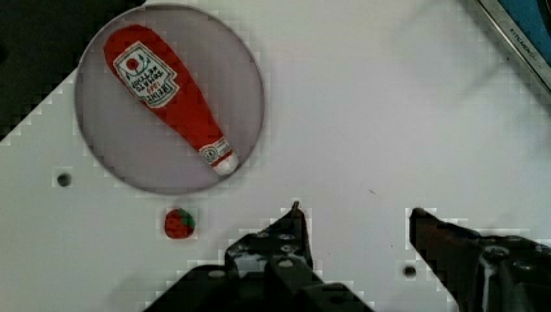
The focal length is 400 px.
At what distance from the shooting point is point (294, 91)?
1.707 ft

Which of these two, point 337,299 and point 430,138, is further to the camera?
point 430,138

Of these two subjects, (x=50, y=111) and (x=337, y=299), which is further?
(x=50, y=111)

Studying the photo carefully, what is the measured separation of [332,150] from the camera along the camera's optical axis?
0.520 m

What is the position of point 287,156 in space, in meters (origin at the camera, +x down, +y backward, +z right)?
(0.007, -0.519, 0.008)

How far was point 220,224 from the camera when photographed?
1.700ft

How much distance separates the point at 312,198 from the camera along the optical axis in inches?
20.35

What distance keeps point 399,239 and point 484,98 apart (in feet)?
0.690

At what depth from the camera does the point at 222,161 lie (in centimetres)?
47.5

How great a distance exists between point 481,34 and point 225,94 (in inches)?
13.14

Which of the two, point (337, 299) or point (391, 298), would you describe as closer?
point (337, 299)

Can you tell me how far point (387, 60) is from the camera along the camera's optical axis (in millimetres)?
514

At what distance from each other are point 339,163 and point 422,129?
114 millimetres

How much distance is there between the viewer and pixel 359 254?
1.696 ft

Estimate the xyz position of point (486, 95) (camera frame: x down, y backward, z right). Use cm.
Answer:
(-7.1, -51.5, 26.1)

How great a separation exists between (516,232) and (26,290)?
63.7 cm

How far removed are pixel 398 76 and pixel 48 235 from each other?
495 mm

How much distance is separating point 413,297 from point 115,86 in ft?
1.514

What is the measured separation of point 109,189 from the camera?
52.3 centimetres

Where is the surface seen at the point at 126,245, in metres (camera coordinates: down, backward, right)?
(0.121, -0.523, -0.200)

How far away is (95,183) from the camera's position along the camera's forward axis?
0.522 metres
